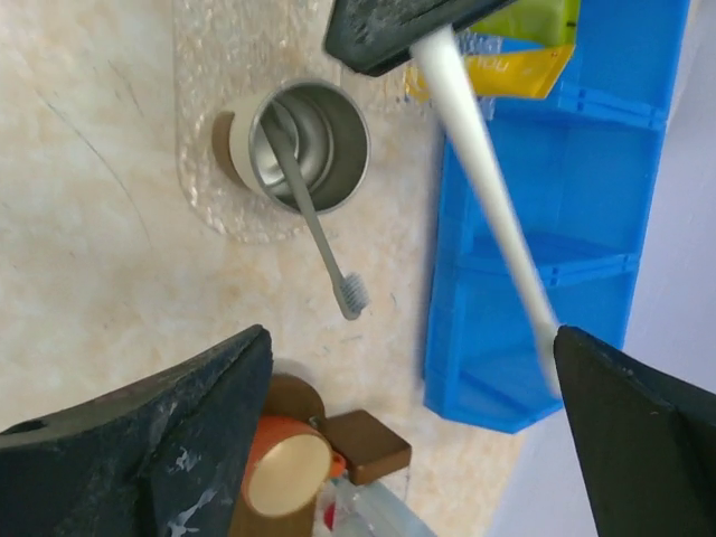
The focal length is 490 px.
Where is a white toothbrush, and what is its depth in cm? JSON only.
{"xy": [436, 55], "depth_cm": 12.7}
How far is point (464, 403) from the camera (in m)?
0.479
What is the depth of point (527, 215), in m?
0.568
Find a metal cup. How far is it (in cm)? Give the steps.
Pixel: (321, 120)
Endpoints: (214, 145), (368, 145)
Size in pixels = 368 - 214 = 154 px
Physical size ≈ 10.1 cm
Distance from the camera = focal length × physical size / size in pixels = 490 × 10.1 / 154 = 32.1 cm
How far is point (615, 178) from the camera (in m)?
0.547
